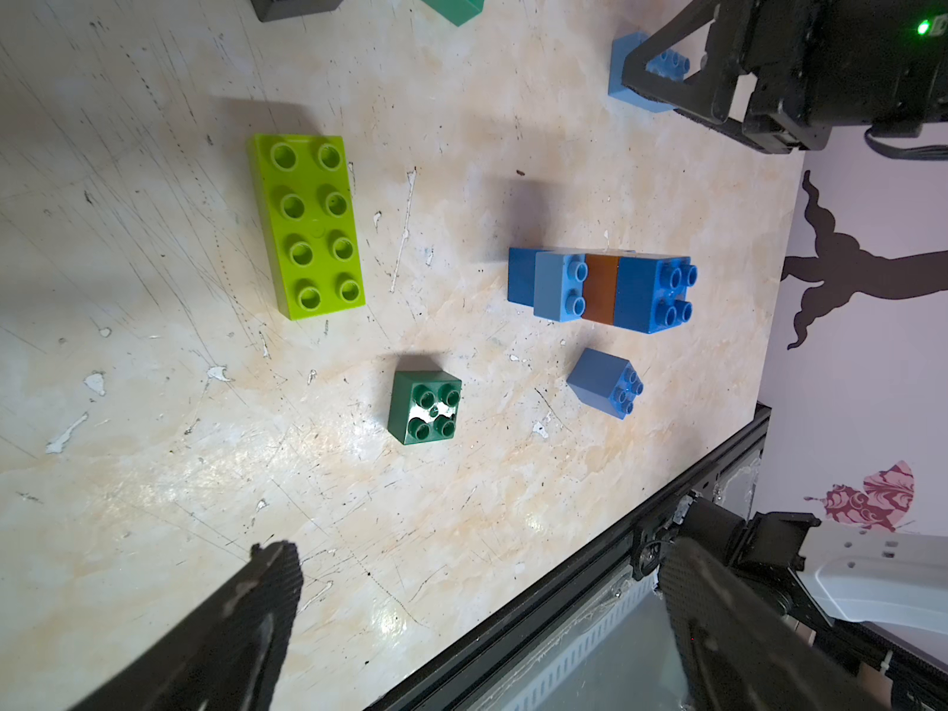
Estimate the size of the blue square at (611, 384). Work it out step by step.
Physical span: about 5.0 cm
Opposite edges: (573, 368), (637, 395)
Span in the image = sqrt((637 - 573)^2 + (395 - 368)^2) = 69 px
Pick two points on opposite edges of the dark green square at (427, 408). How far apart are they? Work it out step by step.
Physical span: about 3.6 cm
Opposite edges: (391, 403), (457, 412)
Span in the image = sqrt((457 - 391)^2 + (412 - 403)^2) = 67 px
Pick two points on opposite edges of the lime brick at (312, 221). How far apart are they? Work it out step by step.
Physical span: about 3.4 cm
Opposite edges: (263, 229), (353, 215)
Span in the image = sqrt((353 - 263)^2 + (229 - 215)^2) = 91 px
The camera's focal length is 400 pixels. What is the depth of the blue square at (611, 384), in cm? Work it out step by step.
Depth = focal length * physical span / span in the image = 400 * 5.0 / 69 = 29.0 cm
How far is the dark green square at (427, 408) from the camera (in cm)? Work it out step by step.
Depth = focal length * physical span / span in the image = 400 * 3.6 / 67 = 21.5 cm
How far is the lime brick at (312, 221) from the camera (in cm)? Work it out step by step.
Depth = focal length * physical span / span in the image = 400 * 3.4 / 91 = 14.9 cm
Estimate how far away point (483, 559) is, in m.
0.288
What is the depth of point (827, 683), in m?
0.057
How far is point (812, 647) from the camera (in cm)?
6.5
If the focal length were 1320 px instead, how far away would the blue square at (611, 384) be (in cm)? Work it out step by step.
Depth = focal length * physical span / span in the image = 1320 * 5.0 / 69 = 95.7 cm
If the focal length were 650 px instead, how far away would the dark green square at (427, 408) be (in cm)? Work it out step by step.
Depth = focal length * physical span / span in the image = 650 * 3.6 / 67 = 34.9 cm
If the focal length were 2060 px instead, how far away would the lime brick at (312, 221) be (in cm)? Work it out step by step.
Depth = focal length * physical span / span in the image = 2060 * 3.4 / 91 = 77.0 cm
